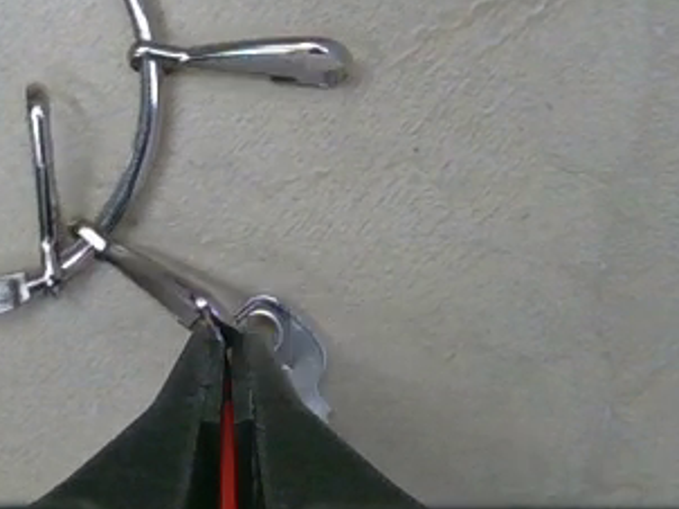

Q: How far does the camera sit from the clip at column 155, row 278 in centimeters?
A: 16.2 centimetres
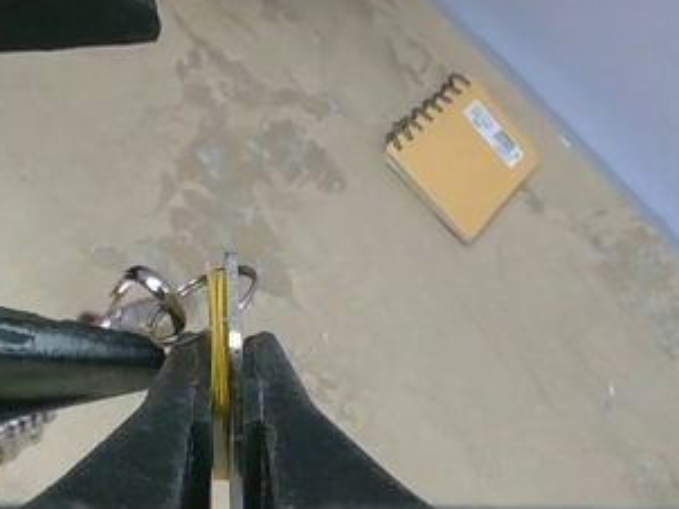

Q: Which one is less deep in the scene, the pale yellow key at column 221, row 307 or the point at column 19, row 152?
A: The pale yellow key at column 221, row 307
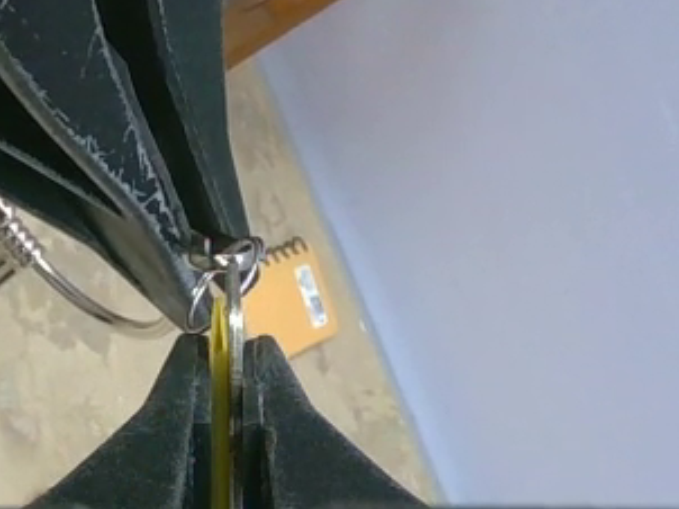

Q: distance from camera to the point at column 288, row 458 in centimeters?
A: 9.0 centimetres
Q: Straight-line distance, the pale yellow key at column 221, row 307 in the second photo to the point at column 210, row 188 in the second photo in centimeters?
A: 37.6 centimetres
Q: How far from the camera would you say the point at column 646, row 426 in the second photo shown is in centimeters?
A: 59.4 centimetres
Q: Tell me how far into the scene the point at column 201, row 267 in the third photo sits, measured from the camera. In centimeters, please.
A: 17.0 centimetres
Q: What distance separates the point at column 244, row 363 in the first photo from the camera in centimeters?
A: 12.5 centimetres
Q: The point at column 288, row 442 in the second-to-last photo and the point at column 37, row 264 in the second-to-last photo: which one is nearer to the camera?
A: The point at column 288, row 442 in the second-to-last photo
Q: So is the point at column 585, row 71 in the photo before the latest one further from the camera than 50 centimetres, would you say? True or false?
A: True
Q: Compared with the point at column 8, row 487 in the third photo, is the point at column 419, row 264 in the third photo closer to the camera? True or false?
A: False
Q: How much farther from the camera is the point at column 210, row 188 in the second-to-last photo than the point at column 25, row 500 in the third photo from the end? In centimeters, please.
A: 32.7 centimetres
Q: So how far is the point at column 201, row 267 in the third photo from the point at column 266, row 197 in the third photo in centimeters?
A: 56.6 centimetres
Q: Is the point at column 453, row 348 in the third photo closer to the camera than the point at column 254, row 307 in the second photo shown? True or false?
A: False
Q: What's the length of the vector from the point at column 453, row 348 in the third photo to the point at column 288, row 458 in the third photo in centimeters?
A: 70.4 centimetres
